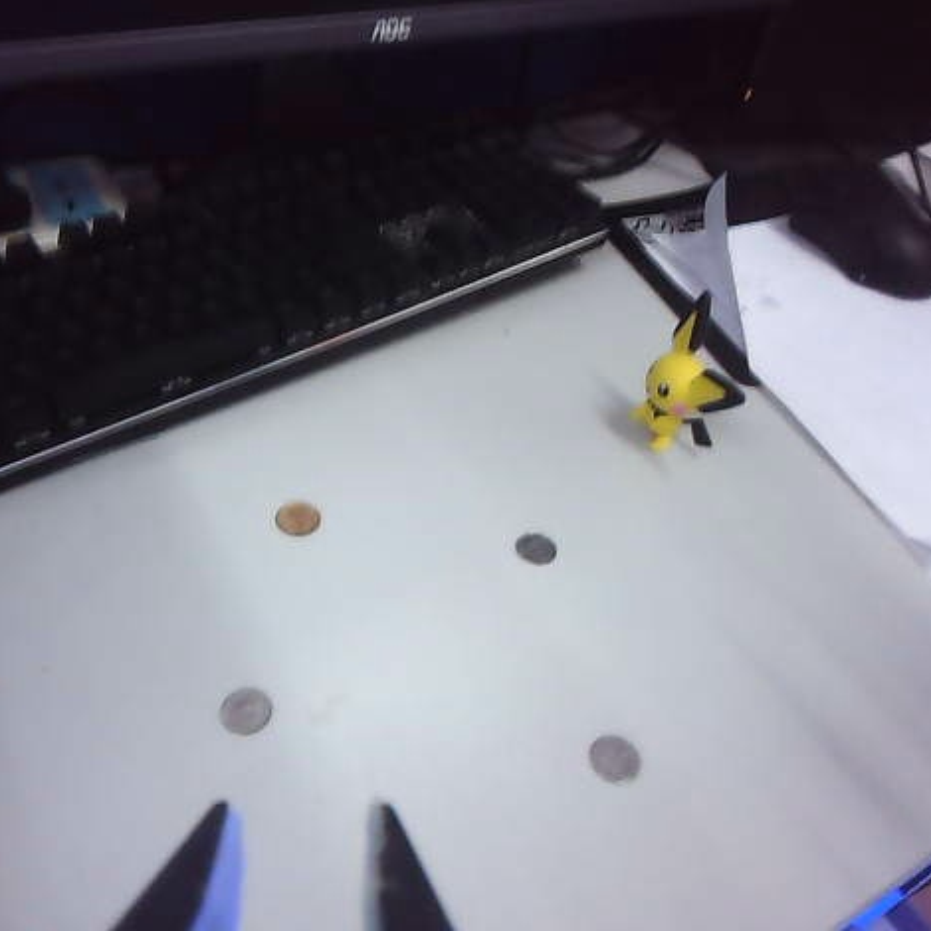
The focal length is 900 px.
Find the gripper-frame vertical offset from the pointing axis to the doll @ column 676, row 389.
down by 10.5 centimeters
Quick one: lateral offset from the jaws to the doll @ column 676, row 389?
right by 14.6 centimeters
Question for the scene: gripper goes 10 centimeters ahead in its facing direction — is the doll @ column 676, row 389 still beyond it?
yes
